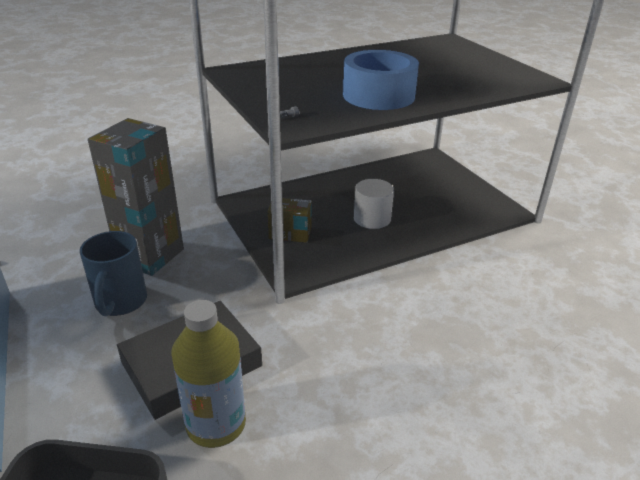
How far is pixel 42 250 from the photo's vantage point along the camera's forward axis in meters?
0.892

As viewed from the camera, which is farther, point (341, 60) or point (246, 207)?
point (246, 207)

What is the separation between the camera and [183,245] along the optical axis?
2.935 feet

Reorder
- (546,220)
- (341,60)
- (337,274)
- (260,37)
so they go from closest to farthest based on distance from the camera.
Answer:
1. (337,274)
2. (341,60)
3. (546,220)
4. (260,37)

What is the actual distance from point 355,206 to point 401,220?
8.3 cm

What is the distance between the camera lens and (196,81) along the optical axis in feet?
4.922

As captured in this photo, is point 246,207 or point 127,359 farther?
point 246,207

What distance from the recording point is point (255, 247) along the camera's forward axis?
89.2 cm

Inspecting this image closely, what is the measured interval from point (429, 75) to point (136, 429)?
2.066ft

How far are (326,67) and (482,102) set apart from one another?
24.9cm

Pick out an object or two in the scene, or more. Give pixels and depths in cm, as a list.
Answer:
- mug [114,274]: 73.7 cm

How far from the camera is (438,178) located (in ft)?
3.541

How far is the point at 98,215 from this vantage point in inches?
38.37

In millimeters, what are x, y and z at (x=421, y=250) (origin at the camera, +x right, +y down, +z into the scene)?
(157, 16, 892)

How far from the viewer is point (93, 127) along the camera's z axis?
1261 mm

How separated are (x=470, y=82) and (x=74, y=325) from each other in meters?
0.649

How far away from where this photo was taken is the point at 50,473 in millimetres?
581

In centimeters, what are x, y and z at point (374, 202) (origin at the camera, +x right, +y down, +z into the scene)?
(8.6, -5.9, 90.9)
